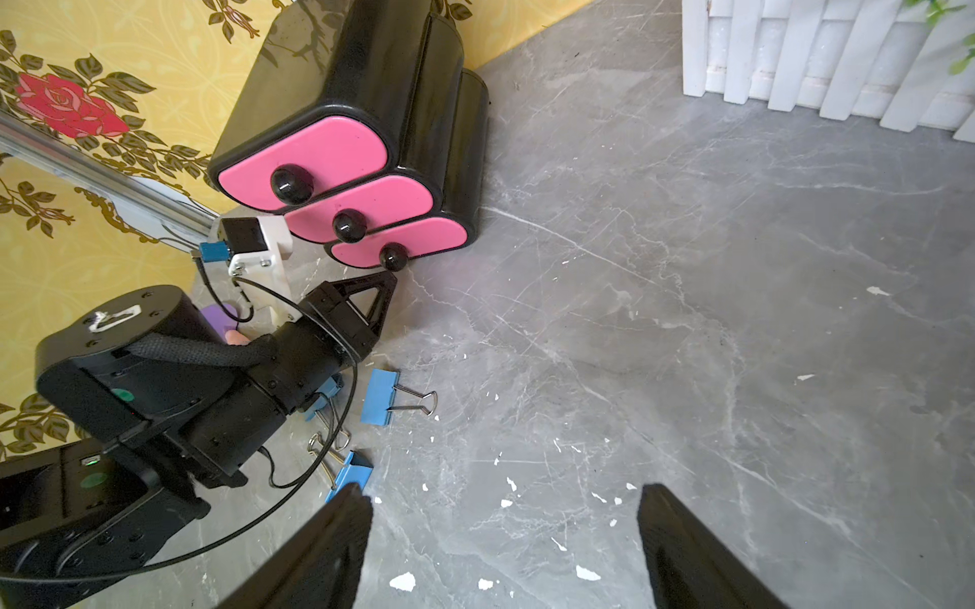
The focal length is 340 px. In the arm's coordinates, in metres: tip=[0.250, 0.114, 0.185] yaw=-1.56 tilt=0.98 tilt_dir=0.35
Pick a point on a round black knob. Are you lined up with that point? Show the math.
Round black knob: at (292, 182)
Going straight down, the gripper lands at: (612, 487)
Offset right in the image ~ -0.198 m
Offset up in the image ~ 0.206 m
Image right, in the arm's axes = (cos(yaw), sin(yaw)) = (cos(-1.56), sin(-1.56)) = (0.011, -1.000)
Image up, in the arm's axes = (-sin(yaw), cos(yaw)) = (1.000, 0.011)
Move = offset right * image right + offset up * image up = -0.198 * (0.011, -1.000) + 0.206 * (1.000, 0.011) = (0.204, 0.200) m
Goal = tip + move = (0.250, 0.114) + (0.204, 0.200) = (0.454, 0.314) m
Distance to move = sqrt(0.204**2 + 0.200**2) = 0.286 m
Lined up (within 0.02 m)? 0.286 >= 0.02, so no
